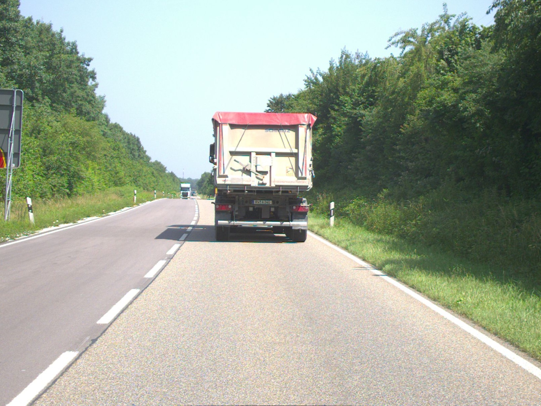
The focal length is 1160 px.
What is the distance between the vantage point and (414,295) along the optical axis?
16.3 meters

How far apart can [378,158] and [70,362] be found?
47876 mm

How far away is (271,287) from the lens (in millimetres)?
17100

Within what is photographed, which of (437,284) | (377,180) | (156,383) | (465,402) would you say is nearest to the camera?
(465,402)

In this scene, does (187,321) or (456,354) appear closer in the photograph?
(456,354)

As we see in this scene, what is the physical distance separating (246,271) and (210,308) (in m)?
5.75

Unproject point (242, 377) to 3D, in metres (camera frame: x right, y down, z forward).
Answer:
(-0.22, 1.37, 9.19)

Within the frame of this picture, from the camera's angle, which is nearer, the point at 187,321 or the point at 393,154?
the point at 187,321

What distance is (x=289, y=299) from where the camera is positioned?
15.5 m

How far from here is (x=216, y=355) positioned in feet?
34.2

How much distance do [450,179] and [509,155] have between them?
751 cm

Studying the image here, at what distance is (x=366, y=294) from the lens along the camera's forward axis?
16248 millimetres

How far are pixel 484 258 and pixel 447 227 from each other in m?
6.14

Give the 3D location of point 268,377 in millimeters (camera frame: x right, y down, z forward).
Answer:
(-17, 1372, 9211)

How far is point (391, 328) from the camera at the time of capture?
1246cm

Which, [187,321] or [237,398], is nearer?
[237,398]

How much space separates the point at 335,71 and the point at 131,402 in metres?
68.4

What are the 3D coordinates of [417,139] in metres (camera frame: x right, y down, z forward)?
(5.97, -2.58, 47.11)

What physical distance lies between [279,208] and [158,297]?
1448cm

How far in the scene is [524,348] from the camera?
437 inches

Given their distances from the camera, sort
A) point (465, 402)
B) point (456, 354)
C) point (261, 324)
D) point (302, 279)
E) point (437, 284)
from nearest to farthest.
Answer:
1. point (465, 402)
2. point (456, 354)
3. point (261, 324)
4. point (437, 284)
5. point (302, 279)

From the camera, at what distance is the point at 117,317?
13.1 m

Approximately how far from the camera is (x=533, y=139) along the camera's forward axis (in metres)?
30.1
